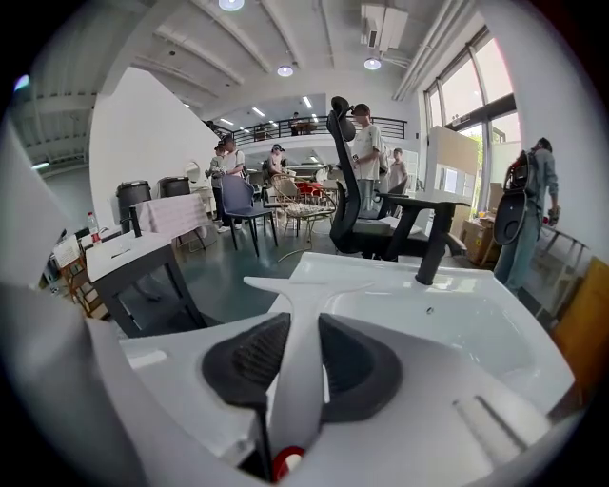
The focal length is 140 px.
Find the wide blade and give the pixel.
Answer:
(319, 288)

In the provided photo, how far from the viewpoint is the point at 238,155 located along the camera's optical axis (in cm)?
186.4

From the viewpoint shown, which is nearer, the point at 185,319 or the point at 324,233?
the point at 185,319

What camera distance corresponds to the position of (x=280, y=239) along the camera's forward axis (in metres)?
1.902

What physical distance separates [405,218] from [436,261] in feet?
0.981

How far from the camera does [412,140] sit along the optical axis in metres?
3.635

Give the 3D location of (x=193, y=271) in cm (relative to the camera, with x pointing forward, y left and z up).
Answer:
(110.6, 101.9, -26.0)

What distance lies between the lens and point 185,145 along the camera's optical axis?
240.0 cm

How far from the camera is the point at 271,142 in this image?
5.078 metres

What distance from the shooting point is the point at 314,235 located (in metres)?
2.055

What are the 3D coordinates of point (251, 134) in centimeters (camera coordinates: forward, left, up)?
(510.4, 230.6, 466.7)

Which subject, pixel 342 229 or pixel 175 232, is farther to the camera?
pixel 175 232

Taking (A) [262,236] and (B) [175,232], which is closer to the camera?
(B) [175,232]

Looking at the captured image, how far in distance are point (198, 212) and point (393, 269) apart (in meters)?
1.785

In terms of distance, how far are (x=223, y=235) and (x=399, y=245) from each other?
7.350ft

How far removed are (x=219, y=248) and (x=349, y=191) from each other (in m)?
1.587

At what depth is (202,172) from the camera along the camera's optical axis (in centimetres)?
309.9

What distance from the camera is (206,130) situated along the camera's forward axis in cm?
285.5
